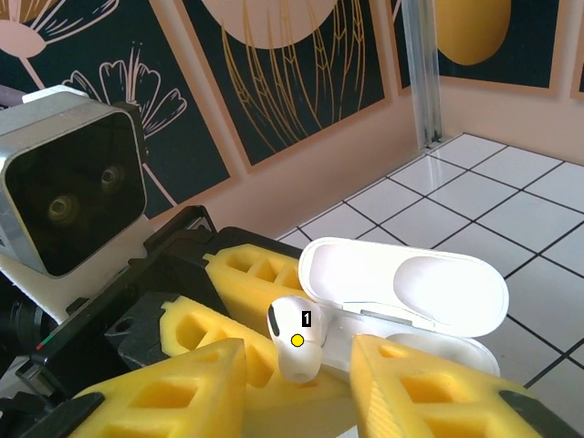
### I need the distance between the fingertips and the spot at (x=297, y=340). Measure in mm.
About 7 mm.

